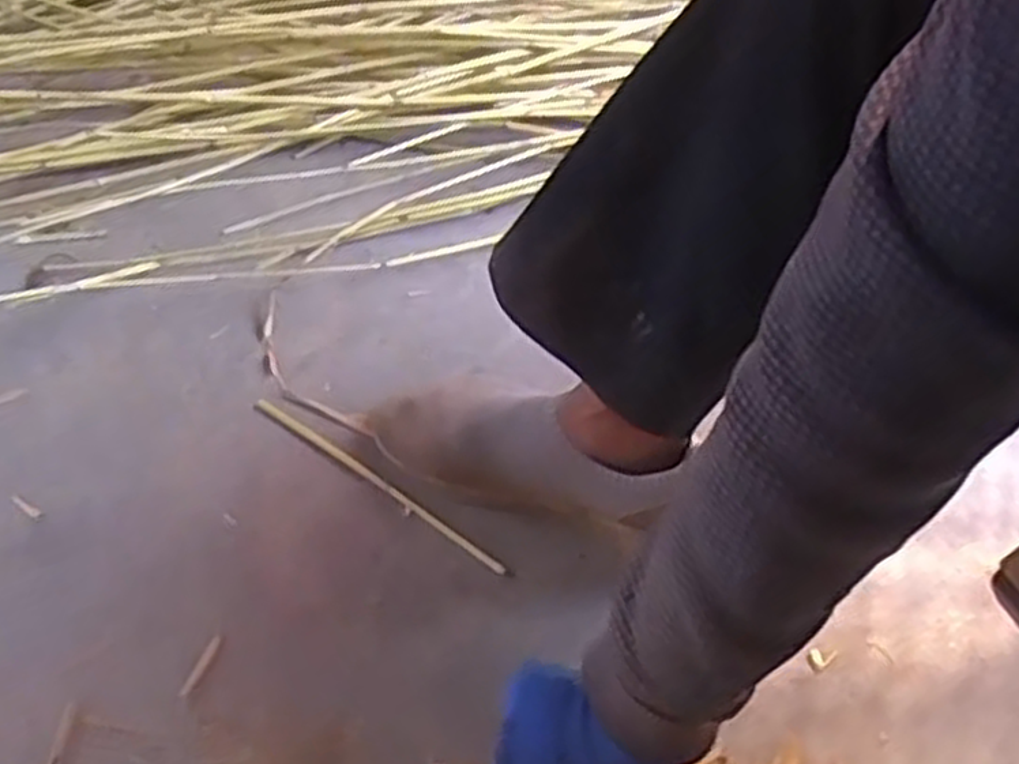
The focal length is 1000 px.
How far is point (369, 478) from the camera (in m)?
0.753
